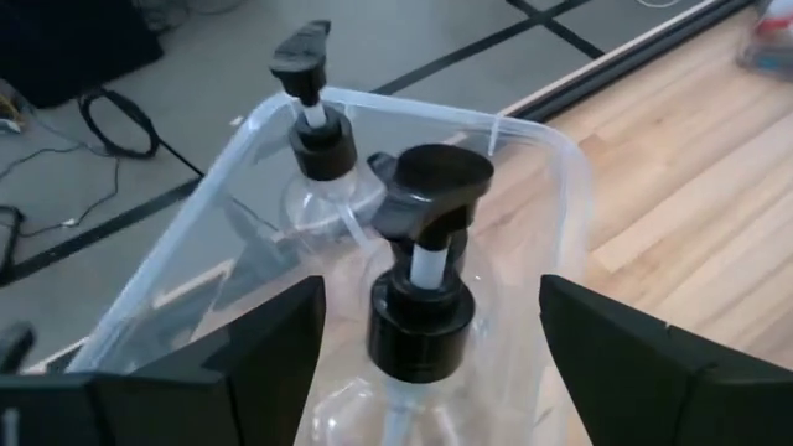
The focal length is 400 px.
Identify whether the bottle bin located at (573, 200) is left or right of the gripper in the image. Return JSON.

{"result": "right"}

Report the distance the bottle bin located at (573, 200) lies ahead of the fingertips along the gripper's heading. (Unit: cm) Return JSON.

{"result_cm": 8.6}

